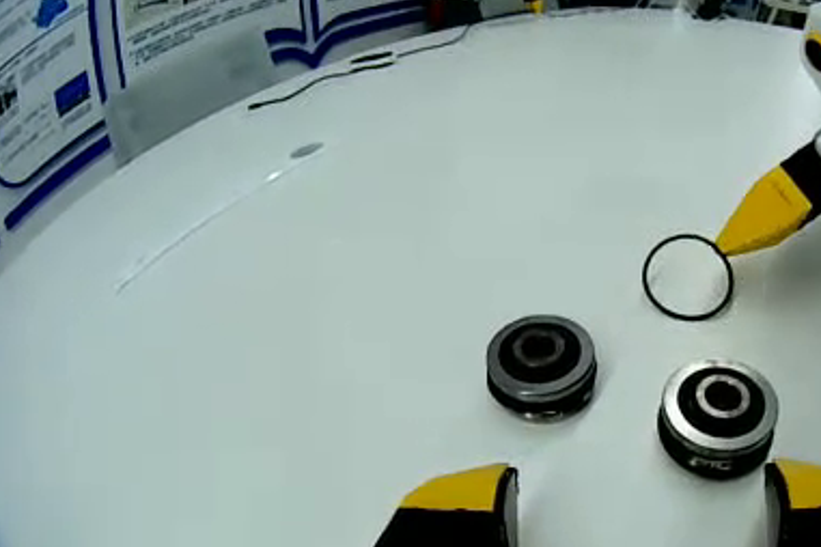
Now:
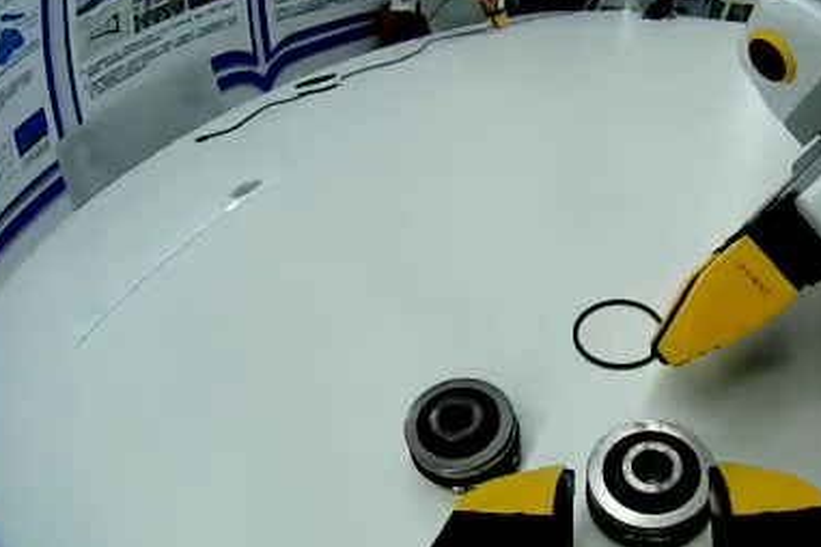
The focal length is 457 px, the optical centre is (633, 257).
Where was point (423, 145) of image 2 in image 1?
[487, 120]
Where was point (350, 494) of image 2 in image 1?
[420, 421]
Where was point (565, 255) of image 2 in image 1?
[632, 222]
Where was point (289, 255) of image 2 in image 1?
[357, 209]
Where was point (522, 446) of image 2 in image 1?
[595, 382]
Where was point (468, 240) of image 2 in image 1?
[539, 203]
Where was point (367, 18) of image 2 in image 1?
[417, 3]
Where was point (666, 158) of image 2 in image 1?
[723, 145]
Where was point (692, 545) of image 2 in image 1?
[751, 477]
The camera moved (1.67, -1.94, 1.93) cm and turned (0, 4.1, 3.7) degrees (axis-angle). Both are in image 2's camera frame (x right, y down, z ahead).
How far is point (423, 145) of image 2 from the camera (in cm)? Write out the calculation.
Same point in image 1: (487, 120)
Lens distortion: too large to triangulate
Estimated depth ≈ 40.2 cm
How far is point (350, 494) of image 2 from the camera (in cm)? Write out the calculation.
Same point in image 1: (420, 421)
Lens distortion: too large to triangulate
Estimated depth ≈ 12.9 cm
